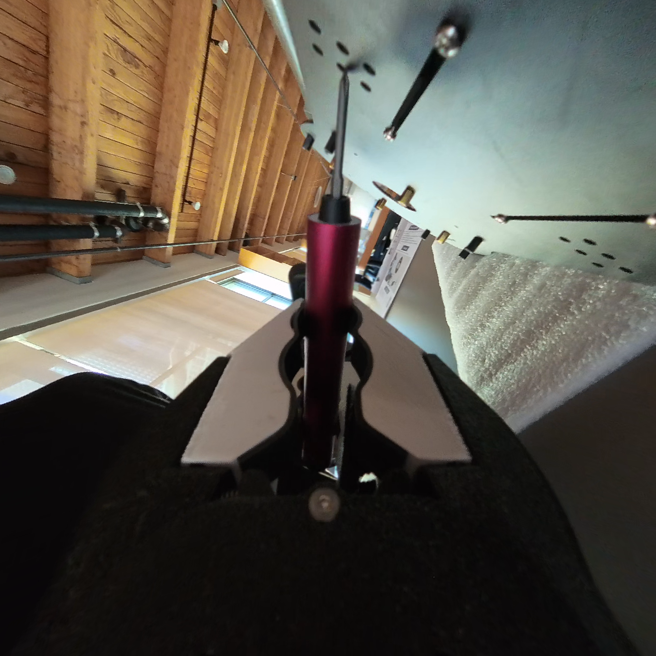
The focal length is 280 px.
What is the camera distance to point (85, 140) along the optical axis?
2222mm

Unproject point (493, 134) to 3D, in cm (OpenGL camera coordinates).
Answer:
(4.0, 4.7, -6.7)

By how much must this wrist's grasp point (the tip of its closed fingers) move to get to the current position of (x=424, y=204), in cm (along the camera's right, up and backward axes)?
(6.3, 6.4, -2.5)

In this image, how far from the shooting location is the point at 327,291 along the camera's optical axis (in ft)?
0.362

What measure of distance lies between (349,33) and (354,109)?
1.62 inches

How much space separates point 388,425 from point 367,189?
24.5 centimetres

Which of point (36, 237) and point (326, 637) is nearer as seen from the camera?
point (326, 637)

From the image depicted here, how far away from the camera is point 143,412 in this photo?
306 mm

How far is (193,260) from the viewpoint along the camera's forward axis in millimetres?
4536

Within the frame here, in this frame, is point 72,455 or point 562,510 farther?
point 72,455

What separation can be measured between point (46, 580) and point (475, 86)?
1.079ft

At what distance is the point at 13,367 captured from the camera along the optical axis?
1.706 m

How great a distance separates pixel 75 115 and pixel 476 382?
333.8cm

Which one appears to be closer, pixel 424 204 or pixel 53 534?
pixel 424 204

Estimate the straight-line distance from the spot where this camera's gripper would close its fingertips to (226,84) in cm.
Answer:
544.5

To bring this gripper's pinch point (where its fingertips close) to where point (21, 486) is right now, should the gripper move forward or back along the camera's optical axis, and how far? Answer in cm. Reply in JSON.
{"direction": "forward", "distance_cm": 6.1}

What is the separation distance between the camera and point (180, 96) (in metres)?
3.093

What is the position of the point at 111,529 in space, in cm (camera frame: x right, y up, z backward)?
(-4.0, -3.8, -5.1)

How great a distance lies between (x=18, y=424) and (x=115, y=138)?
3711mm

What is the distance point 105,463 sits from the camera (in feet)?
0.803

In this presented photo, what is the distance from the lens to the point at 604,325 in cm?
10.0

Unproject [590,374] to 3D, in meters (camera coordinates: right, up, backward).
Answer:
(0.094, -0.017, -0.098)

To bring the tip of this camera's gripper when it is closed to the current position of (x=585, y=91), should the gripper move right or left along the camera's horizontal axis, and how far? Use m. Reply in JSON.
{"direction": "right", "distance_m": 0.041}

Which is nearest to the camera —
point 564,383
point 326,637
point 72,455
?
point 326,637

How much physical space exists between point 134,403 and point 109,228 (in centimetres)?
308.8

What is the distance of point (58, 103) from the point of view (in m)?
2.135

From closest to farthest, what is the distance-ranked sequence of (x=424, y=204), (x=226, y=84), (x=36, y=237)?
(x=424, y=204) → (x=36, y=237) → (x=226, y=84)
